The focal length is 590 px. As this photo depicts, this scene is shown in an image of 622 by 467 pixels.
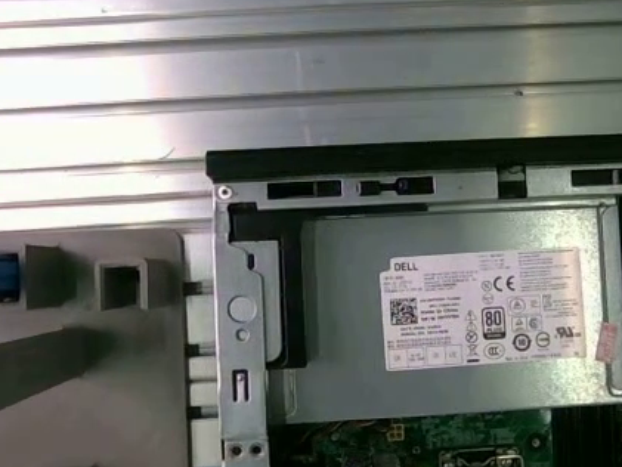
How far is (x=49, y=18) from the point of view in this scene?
0.392 metres

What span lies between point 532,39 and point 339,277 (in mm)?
260

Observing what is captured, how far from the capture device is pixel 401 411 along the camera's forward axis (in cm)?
21.7

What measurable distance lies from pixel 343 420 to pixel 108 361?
20.9 cm

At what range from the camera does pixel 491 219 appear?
21.9cm

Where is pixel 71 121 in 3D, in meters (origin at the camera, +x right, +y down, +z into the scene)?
(-0.155, -0.072, 0.388)

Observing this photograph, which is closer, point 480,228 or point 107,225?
point 480,228

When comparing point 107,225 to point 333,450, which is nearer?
point 333,450

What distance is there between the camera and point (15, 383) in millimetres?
286

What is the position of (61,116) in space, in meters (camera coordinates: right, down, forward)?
(-0.162, -0.076, 0.388)

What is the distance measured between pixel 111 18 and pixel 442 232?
11.27 inches

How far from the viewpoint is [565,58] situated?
15.11 inches

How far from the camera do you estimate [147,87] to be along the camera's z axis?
38.8 cm

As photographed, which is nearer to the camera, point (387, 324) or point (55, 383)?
point (387, 324)

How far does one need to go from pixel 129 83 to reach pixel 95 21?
1.86 inches

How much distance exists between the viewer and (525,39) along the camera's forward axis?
385 mm

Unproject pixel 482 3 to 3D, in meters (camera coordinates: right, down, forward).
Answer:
(0.114, -0.153, 0.387)

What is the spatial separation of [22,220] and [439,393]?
0.973ft

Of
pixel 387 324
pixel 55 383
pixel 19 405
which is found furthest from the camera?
pixel 19 405

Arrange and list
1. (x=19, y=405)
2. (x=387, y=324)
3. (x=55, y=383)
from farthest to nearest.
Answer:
1. (x=19, y=405)
2. (x=55, y=383)
3. (x=387, y=324)

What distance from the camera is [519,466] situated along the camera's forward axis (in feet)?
1.137

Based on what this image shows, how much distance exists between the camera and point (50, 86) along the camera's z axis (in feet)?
1.278

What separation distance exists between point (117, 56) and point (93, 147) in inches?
2.41
